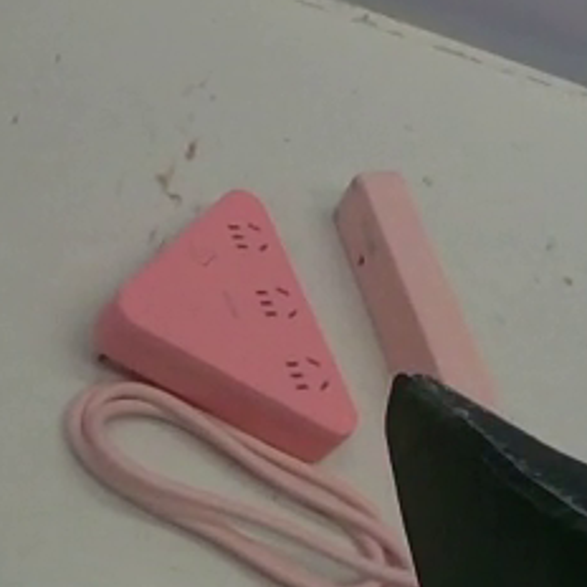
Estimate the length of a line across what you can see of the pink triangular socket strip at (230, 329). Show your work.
Real span ~ 12.9 cm
Edge pixels: (154, 253), (343, 442)
Apparent span = sqrt((343 - 154)**2 + (442 - 253)**2) = 267 px
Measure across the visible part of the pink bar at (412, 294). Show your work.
Real span ~ 4.5 cm
Edge pixels: (369, 313), (446, 280)
Apparent span = sqrt((446 - 369)**2 + (313 - 280)**2) = 84 px
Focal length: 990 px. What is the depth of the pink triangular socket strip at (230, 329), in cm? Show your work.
Distance = focal length * real span / apparent span = 990 * 12.9 / 267 = 47.8 cm
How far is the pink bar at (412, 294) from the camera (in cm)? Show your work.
Distance = focal length * real span / apparent span = 990 * 4.5 / 84 = 53.0 cm
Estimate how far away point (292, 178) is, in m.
0.607
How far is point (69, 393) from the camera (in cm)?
47.7
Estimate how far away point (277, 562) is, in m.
0.450
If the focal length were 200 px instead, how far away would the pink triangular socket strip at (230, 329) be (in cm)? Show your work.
Distance = focal length * real span / apparent span = 200 * 12.9 / 267 = 9.7 cm
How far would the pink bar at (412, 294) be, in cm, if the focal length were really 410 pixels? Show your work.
Distance = focal length * real span / apparent span = 410 * 4.5 / 84 = 22.0 cm
